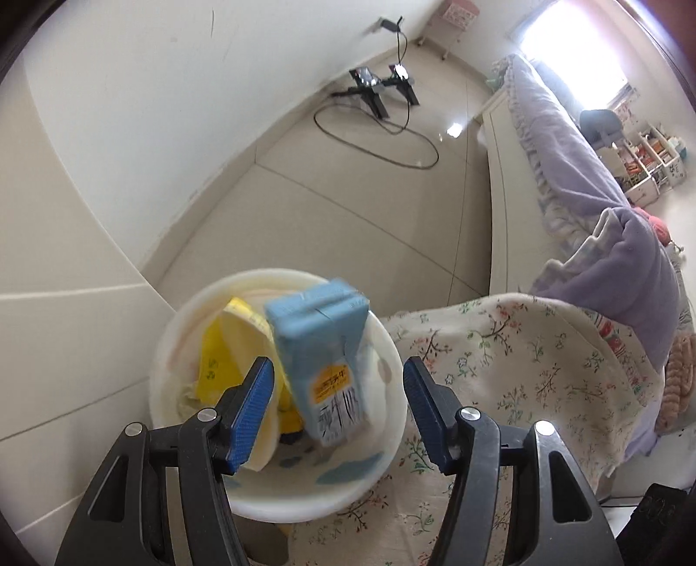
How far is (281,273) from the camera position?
20.2 centimetres

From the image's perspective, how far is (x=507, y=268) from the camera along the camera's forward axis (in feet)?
1.976

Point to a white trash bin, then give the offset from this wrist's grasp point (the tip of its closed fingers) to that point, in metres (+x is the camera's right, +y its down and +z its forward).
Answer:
(382, 348), offset (0.033, 0.008, 0.073)

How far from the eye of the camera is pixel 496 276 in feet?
2.100

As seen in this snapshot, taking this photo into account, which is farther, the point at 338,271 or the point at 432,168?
the point at 432,168

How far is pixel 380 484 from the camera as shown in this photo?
18.5cm

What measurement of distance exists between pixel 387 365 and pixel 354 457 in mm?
81

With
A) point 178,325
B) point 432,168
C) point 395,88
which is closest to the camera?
point 178,325

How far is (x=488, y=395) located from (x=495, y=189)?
2.858ft

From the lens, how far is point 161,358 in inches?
6.24

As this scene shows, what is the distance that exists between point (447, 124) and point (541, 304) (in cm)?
116.8

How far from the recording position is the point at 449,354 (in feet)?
0.757

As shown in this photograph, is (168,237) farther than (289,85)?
No

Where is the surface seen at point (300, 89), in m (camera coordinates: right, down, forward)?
(-0.106, -0.554, 0.564)

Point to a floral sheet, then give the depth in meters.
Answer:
(522, 360), 0.236 meters

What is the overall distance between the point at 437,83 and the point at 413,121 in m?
0.794

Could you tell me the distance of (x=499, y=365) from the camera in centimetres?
22.3

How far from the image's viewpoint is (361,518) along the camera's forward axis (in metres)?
0.168

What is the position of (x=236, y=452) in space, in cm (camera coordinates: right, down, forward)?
(-3.0, 4.7, 6.4)

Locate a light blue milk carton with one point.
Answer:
(319,348)
